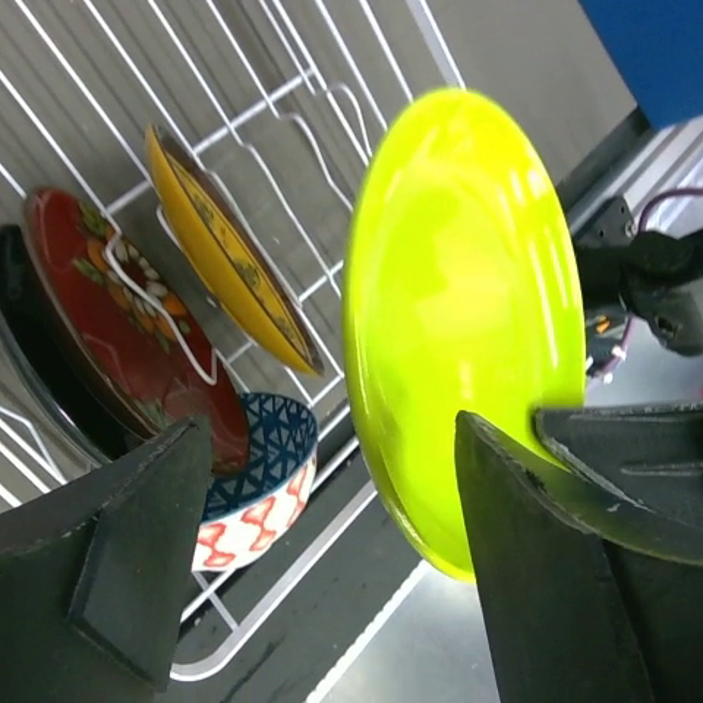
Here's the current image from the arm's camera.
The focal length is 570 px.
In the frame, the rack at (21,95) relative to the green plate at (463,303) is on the left.
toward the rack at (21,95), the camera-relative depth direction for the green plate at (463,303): farther
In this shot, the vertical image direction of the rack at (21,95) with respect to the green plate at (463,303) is up.
